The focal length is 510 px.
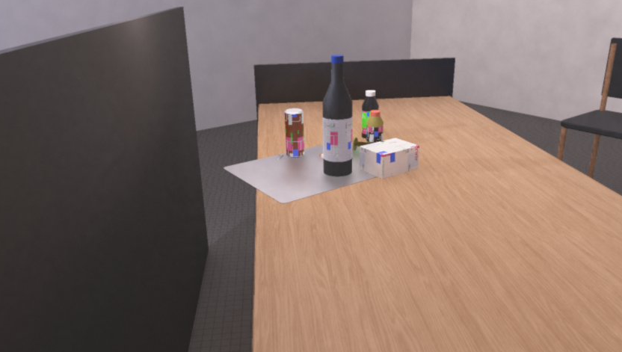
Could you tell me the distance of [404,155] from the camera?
4.305 feet

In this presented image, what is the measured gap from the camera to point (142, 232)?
1.209 m

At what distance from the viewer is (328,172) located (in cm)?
132.2

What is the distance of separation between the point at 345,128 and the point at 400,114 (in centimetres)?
70.7

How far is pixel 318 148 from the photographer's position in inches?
60.96

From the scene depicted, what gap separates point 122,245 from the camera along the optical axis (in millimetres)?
1044

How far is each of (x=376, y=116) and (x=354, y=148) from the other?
117 mm

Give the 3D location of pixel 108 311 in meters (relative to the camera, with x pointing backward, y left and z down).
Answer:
(-0.936, 0.372, 0.248)

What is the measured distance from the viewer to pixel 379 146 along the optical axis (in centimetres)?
133.8

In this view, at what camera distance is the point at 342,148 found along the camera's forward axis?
50.83 inches

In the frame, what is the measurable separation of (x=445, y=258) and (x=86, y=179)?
2.095 feet

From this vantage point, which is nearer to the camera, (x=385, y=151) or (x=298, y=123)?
(x=385, y=151)

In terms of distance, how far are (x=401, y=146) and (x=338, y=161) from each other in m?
0.174

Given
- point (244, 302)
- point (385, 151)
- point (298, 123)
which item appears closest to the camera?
point (385, 151)

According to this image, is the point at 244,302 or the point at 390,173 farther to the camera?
the point at 244,302

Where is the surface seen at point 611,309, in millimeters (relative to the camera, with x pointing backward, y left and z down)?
(-764, -449, 200)

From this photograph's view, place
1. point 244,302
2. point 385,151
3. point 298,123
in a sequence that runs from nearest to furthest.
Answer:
point 385,151 < point 298,123 < point 244,302

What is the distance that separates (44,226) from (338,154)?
29.52 inches

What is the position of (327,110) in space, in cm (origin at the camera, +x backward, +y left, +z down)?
(-126.8, -4.0, -16.1)

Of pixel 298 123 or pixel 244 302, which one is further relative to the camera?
pixel 244 302

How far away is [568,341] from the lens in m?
0.699

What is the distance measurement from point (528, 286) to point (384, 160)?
528mm

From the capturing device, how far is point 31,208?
2.170 ft
